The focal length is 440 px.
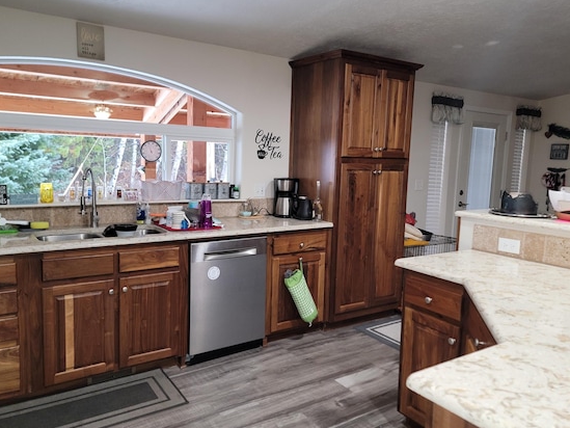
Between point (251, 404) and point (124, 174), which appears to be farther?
point (124, 174)

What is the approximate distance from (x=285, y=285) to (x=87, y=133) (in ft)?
6.06

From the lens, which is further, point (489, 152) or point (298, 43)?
point (489, 152)

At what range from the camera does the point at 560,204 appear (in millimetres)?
2422

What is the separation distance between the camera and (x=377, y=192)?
3.84 m

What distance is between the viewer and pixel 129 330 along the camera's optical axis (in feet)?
9.05

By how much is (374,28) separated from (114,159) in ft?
7.21

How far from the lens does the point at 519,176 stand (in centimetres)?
617

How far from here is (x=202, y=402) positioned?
2579 millimetres

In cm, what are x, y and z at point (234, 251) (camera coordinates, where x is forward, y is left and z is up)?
(308, 35, -26)

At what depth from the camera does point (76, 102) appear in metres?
3.17

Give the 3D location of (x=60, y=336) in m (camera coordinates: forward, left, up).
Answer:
(2.53, 1.28, -0.70)

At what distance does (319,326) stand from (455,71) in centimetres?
301

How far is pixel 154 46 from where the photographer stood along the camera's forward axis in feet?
10.8

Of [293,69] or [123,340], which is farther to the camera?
[293,69]

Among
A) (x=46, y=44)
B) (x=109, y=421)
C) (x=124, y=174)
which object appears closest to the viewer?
(x=109, y=421)

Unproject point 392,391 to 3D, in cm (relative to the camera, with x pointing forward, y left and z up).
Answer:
(275, -66, -109)

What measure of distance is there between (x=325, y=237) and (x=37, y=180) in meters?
2.17

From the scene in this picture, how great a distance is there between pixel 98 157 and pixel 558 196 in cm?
302

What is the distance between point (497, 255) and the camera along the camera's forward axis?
2.50 metres

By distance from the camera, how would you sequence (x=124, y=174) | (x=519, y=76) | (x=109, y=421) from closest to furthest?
(x=109, y=421), (x=124, y=174), (x=519, y=76)

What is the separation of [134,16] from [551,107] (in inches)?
217

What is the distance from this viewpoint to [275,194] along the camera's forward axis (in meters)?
3.98
